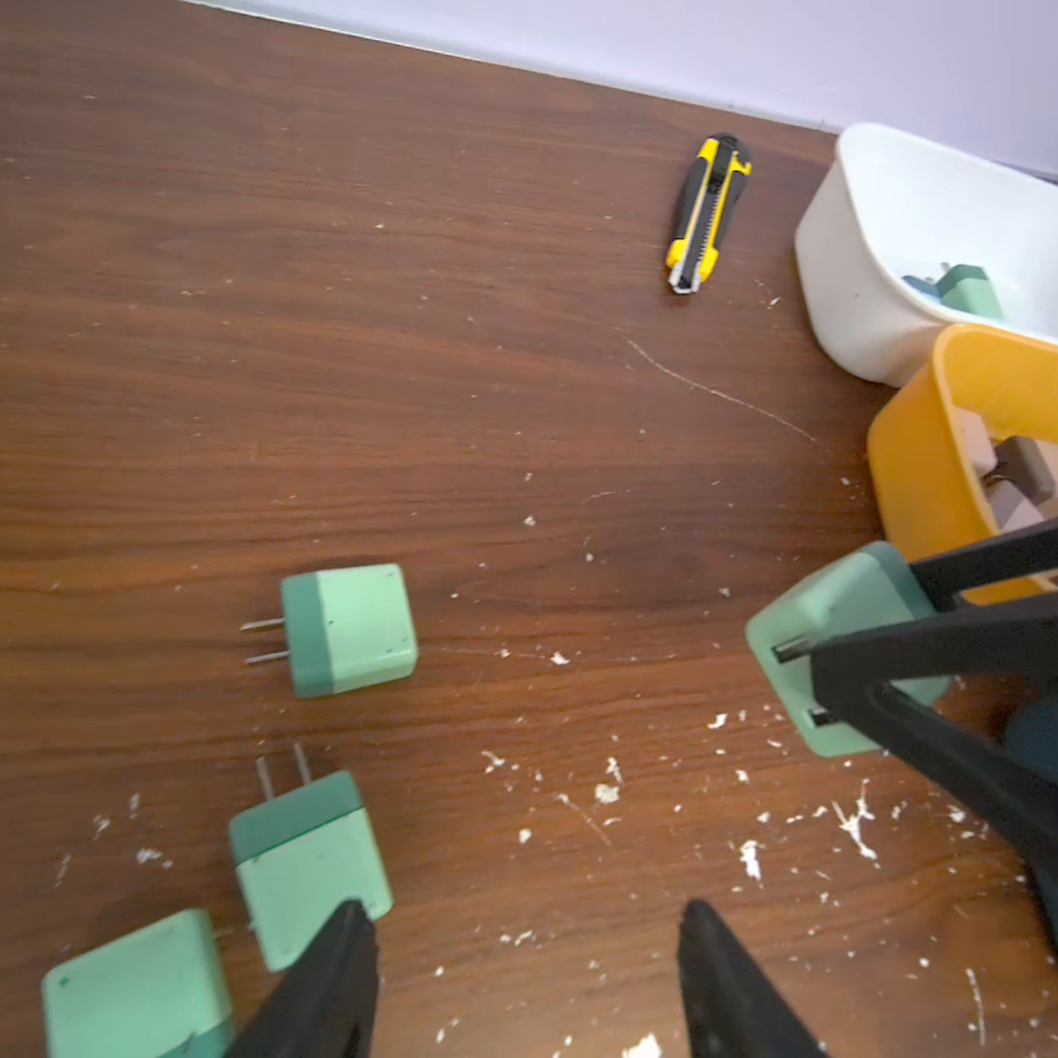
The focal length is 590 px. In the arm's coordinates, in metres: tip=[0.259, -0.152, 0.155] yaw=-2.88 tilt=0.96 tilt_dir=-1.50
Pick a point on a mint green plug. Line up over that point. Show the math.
Mint green plug: pixel (137, 1001)
Spot straight below the gripper: (413, 905)
Error right in the picture ≈ -0.078 m
Error up in the picture ≈ -0.022 m
Picture right, in the arm's axes = (cos(yaw), sin(yaw)) = (cos(-2.88), sin(-2.88)) = (-0.966, -0.259)
Picture up, in the arm's axes = (-sin(yaw), cos(yaw)) = (0.259, -0.966)
Move = error right * picture right + error up * picture up = -0.078 * (-0.966, -0.259) + (-0.022) * (0.259, -0.966) = (0.070, 0.041) m
Target = tip + move = (0.259, -0.152) + (0.070, 0.041) = (0.329, -0.111) m
Length of the move = sqrt(0.070^2 + 0.041^2) = 0.081 m
Lined up before the move (within 0.02 m)? 0.081 >= 0.02, so no
